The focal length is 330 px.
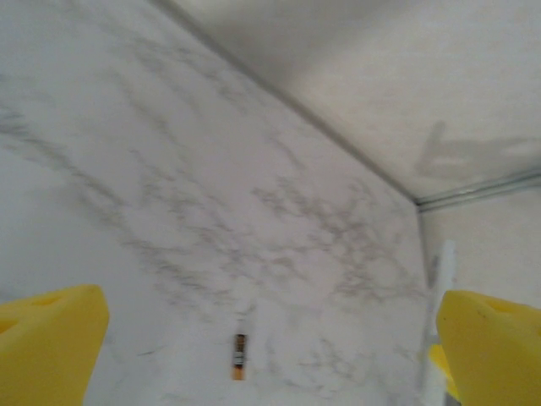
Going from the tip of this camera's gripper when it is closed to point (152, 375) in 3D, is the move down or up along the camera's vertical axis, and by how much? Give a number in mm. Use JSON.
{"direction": "down", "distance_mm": 115}

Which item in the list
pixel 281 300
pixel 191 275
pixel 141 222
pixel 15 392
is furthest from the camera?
pixel 281 300

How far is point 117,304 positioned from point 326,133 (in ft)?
1.462

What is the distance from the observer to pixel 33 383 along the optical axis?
0.068 meters

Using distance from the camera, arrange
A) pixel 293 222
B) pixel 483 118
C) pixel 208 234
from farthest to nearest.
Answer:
1. pixel 483 118
2. pixel 293 222
3. pixel 208 234

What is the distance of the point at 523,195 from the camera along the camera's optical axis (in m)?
0.752

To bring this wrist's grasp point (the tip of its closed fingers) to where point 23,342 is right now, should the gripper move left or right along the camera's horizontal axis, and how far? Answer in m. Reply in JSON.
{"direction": "left", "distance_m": 0.050}

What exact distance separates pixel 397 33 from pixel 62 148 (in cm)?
40.7

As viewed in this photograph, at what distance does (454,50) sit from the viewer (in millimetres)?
442

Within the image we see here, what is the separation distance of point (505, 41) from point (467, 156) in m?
0.304

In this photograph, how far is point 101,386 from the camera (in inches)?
9.65

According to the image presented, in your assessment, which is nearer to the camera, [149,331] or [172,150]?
[149,331]

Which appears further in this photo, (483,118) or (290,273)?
(483,118)

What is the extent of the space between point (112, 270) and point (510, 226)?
833 millimetres

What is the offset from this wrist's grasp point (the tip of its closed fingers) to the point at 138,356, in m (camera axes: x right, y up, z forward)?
(-0.109, -0.097, 0.174)

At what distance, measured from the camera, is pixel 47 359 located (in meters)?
0.072

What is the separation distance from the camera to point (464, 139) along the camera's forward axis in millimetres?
628

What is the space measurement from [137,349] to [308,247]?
265 millimetres

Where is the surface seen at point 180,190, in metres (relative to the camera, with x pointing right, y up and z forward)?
(-0.091, 0.011, 0.339)

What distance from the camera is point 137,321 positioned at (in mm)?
276

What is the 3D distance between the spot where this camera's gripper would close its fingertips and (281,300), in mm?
323

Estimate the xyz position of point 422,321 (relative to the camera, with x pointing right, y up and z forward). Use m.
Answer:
(0.323, -0.254, 0.693)

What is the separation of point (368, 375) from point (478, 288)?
420 mm

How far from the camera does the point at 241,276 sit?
0.369m

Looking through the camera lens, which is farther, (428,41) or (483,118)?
(483,118)

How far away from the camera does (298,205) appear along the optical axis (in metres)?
0.478

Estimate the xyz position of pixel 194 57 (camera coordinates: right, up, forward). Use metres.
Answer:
(-0.091, 0.175, 0.401)
